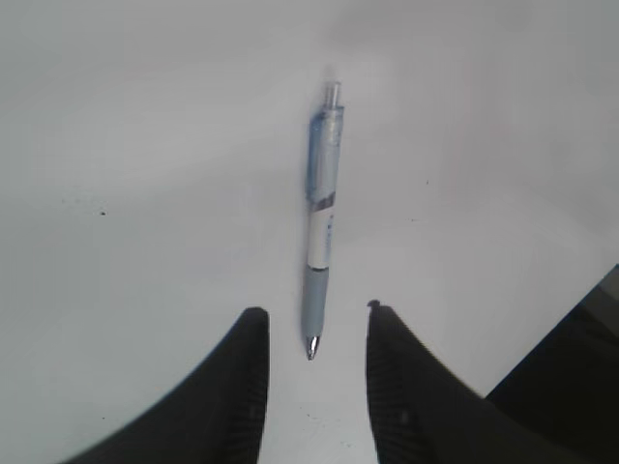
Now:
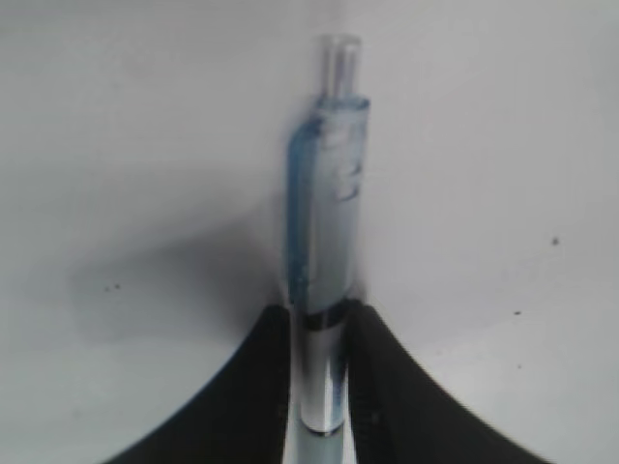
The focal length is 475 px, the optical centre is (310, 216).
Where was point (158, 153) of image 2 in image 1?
[258, 124]
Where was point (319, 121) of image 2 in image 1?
[323, 113]
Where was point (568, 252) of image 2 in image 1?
[435, 185]
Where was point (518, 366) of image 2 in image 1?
[419, 250]
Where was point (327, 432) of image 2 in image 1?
[321, 269]
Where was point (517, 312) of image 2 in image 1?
[415, 217]
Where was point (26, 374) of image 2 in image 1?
[183, 228]
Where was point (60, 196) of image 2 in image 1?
[217, 140]
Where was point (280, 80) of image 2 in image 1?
[309, 97]
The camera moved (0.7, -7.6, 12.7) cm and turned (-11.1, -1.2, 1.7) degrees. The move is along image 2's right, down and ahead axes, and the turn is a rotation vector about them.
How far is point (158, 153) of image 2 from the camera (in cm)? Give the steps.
Same point in image 1: (258, 124)
Lens distortion: small
Corrected for the turn = (258, 124) rotated by (11.1, 1.2, -1.7) degrees = (261, 25)
Shift in y = 25 − 153 = -128 px
Pixels from centre = 25 − 216 = -191 px
Depth = (focal length × move down − pixels from centre × move ahead) ÷ shift = (475 × (-7.6) − (-191) × 12.7) ÷ (-128) = (-3610 − (-2425.7)) ÷ (-128) = -1184.3 ÷ (-128) = 9.3 cm
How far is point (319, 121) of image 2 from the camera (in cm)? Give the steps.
Same point in image 1: (323, 113)
Lens distortion: small
Corrected for the turn = (323, 113) rotated by (11.1, 1.2, -1.7) degrees = (329, 10)
Shift in y = 10 − 121 = -111 px
Pixels from centre = 10 − 216 = -206 px
Depth = (focal length × move down − pixels from centre × move ahead) ÷ shift = (475 × (-7.6) − (-206) × 12.7) ÷ (-111) = (-3610 − (-2616.2)) ÷ (-111) = -993.8 ÷ (-111) = 9.0 cm
